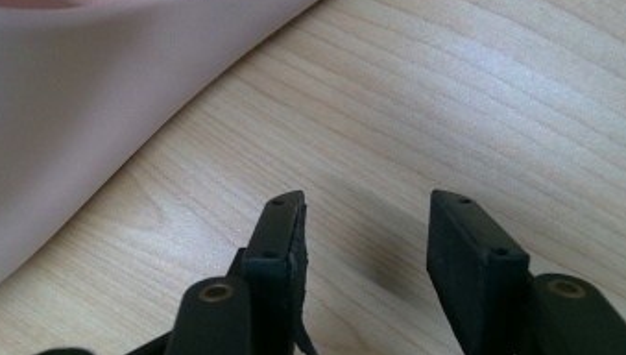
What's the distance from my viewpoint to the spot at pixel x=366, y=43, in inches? 5.4 inches
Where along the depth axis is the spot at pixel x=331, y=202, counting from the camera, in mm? 134 millimeters
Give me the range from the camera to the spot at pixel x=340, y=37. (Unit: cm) 13.7 centimeters
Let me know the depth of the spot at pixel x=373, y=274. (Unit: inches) 5.1 inches
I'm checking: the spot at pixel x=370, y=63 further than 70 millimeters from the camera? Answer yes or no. yes
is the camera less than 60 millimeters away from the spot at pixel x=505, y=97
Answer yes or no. no
